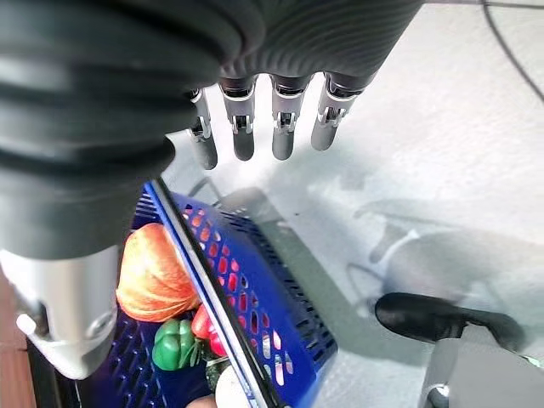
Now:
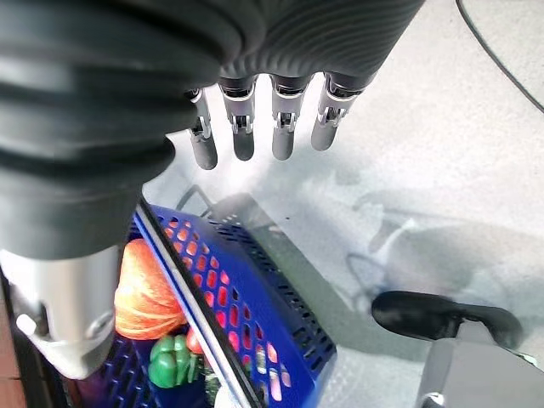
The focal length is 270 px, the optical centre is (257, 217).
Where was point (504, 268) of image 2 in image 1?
[511, 275]
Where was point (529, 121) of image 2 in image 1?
out of view
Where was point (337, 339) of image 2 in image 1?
[339, 336]
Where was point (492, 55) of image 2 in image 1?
[514, 64]
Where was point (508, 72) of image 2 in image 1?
[529, 82]
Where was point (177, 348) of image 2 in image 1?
[181, 331]
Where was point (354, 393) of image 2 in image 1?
[352, 391]
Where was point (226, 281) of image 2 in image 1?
[236, 269]
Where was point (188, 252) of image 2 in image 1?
[201, 237]
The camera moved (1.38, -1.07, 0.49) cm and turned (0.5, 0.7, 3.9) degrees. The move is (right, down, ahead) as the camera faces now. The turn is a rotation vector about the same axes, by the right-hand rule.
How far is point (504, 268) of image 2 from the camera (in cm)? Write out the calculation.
In image 1: (511, 275)
Lens distortion: small
Corrected for the turn = (511, 275) rotated by (-0.5, -0.7, -3.9) degrees = (509, 260)
Parallax in y = 260 - 268 = -8 px, too small to triangulate
Estimated depth ~ 44.0 cm
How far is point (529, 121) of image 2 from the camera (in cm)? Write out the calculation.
In image 1: out of view, so can't triangulate
Estimated depth ~ 43.9 cm
